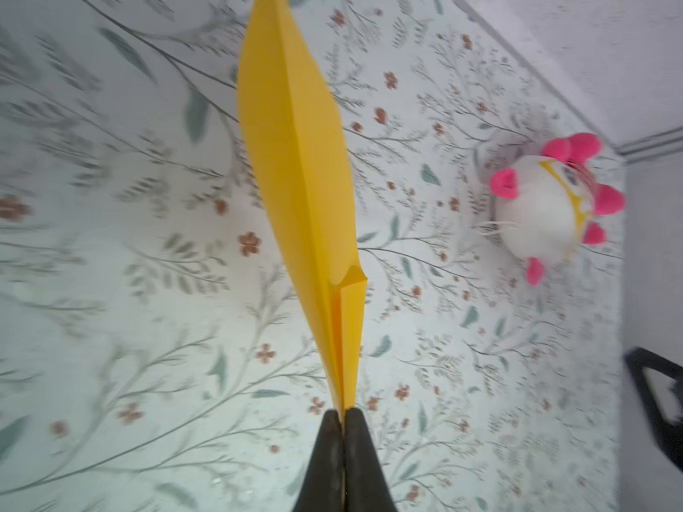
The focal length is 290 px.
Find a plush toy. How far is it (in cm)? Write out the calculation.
Location: (551, 197)
Endpoints: (528, 155), (583, 243)
Size in the image = sqrt((583 - 528)^2 + (243 - 155)^2) = 104 px
Actual size ≈ 10.9 cm
Depth = focal length * actual size / size in the image = 290 * 10.9 / 104 = 30.4 cm
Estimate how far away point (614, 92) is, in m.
0.510
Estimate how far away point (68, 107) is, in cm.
17.0
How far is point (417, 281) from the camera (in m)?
0.302
